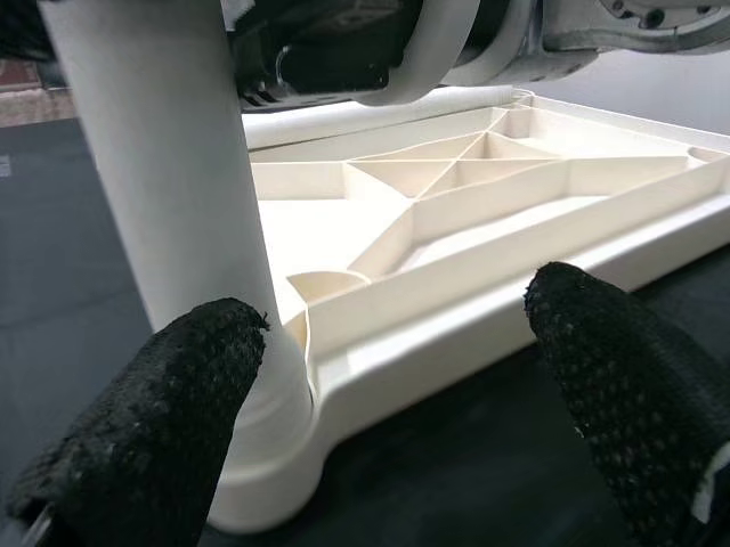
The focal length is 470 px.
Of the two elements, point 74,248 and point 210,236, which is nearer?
point 210,236

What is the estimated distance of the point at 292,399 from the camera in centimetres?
15.8

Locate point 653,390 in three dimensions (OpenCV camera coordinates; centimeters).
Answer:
(4.0, 1.7, 6.4)

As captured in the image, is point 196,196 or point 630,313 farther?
point 196,196

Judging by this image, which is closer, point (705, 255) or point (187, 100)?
point (187, 100)

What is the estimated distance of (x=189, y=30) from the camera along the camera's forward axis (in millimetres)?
93

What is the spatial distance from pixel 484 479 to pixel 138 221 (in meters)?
0.16

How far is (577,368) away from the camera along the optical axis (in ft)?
0.26

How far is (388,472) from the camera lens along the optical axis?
0.19m

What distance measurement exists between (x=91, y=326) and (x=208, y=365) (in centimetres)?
24.6

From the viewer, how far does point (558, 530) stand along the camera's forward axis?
0.555 feet

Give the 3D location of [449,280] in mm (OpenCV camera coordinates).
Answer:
(38, 5, 210)

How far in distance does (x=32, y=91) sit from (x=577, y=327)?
113.6cm

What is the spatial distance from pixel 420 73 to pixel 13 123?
108.5cm

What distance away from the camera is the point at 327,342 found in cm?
19.0

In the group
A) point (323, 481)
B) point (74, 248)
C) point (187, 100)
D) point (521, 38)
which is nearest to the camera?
point (187, 100)

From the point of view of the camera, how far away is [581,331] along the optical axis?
0.260 feet

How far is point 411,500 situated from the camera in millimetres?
180

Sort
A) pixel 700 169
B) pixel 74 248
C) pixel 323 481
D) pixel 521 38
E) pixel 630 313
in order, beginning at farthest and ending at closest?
pixel 74 248
pixel 700 169
pixel 323 481
pixel 521 38
pixel 630 313

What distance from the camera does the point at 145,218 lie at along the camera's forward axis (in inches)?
4.23

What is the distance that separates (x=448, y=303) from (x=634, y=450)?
14.9 cm

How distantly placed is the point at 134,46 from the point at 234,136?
2.7cm

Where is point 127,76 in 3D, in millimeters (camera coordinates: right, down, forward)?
(-48, -39, 92)
